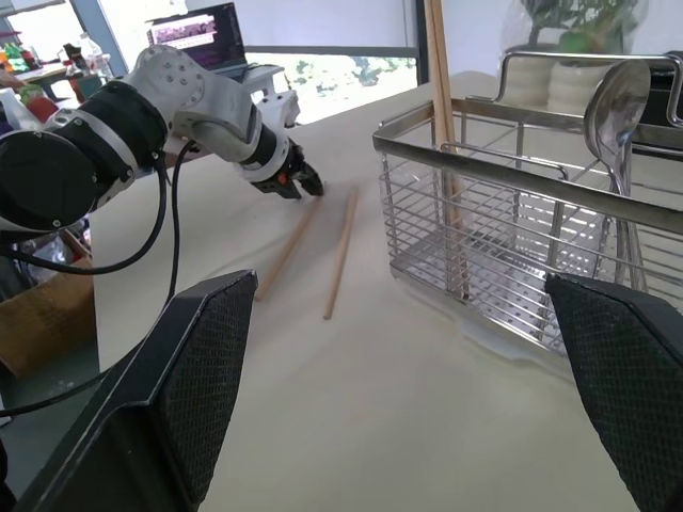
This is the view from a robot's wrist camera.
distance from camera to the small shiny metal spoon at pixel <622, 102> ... 21.3 centimetres
